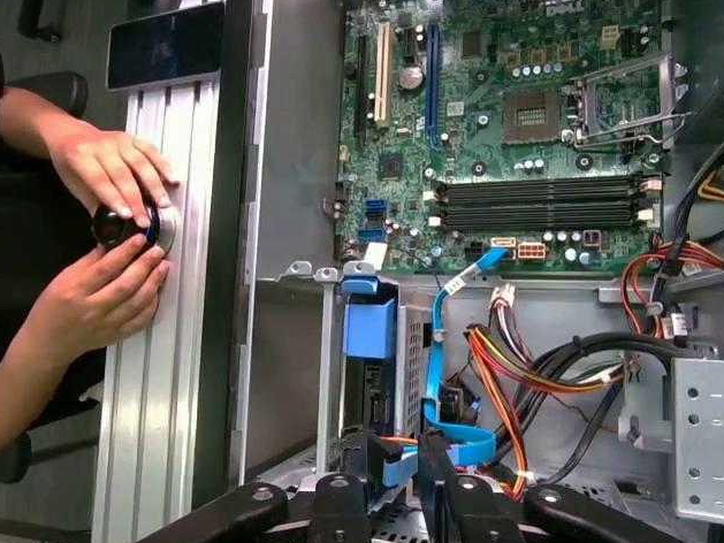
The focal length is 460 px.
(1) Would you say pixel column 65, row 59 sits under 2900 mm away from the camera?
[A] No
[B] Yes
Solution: B
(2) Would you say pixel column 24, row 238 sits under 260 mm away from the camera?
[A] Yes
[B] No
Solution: B
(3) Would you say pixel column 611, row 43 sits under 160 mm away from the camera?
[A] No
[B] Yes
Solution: A
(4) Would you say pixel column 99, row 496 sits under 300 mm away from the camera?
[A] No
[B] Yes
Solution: A
